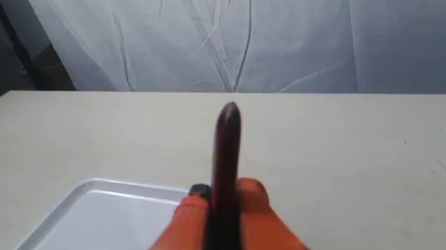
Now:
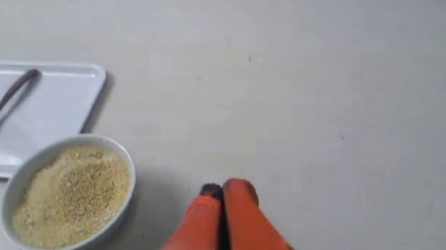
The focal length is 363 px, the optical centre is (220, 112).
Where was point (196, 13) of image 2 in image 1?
[375, 129]
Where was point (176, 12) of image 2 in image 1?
[344, 127]
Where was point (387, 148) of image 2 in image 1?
out of view
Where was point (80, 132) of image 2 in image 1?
out of view
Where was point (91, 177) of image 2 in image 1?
out of view
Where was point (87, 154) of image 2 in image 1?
out of view
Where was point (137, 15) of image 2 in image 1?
[291, 129]
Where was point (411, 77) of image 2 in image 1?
out of view
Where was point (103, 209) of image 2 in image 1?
out of view
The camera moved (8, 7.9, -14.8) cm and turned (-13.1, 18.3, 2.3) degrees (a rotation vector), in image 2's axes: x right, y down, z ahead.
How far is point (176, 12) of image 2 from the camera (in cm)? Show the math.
In image 1: (344, 127)
Lens distortion: small
Corrected for the turn = (344, 127) rotated by (13.1, -18.3, -2.3) degrees = (223, 41)
Shift in x = 223 - 176 = 47 px
Pixels from centre = 223 - 220 = 3 px
Depth = (focal length × move right - pixels from centre × move ahead) / shift = (363 × 8 - 3 × (-14.8)) / 47 = (2904 - (-44.4)) / 47 = 2948.4 / 47 = 62.7 cm
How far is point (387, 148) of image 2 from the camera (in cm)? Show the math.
In image 1: out of view, so can't triangulate
Depth by eye ≈ 42.1 cm
